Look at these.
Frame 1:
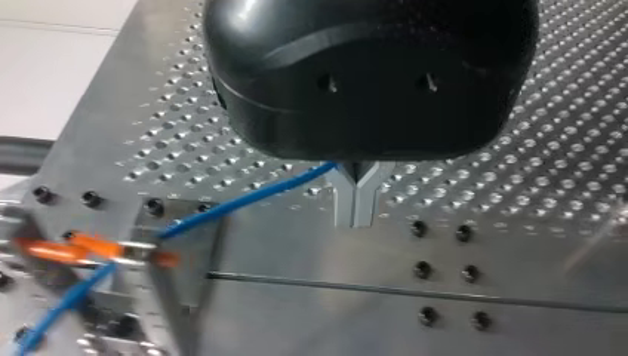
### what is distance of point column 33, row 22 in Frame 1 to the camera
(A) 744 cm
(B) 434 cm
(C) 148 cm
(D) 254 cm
C

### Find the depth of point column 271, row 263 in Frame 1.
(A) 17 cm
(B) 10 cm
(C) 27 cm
C

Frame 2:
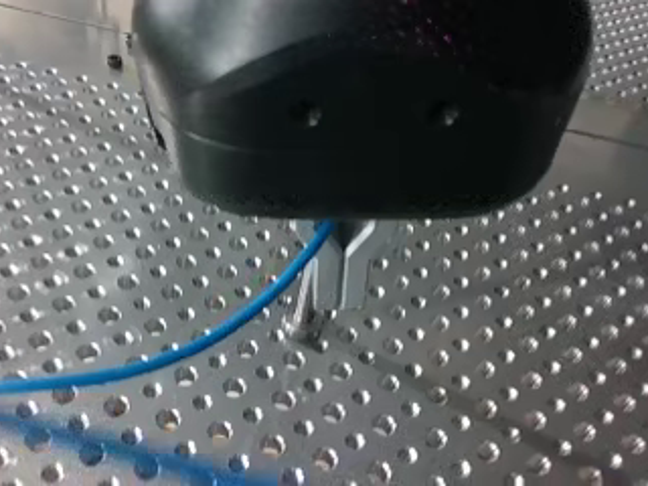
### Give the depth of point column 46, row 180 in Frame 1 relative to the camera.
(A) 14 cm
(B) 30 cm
B

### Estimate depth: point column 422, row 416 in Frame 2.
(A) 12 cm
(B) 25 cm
B

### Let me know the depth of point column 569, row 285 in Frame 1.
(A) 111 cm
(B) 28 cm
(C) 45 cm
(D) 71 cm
B

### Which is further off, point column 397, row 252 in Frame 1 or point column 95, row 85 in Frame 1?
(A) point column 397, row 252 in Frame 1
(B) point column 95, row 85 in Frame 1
B

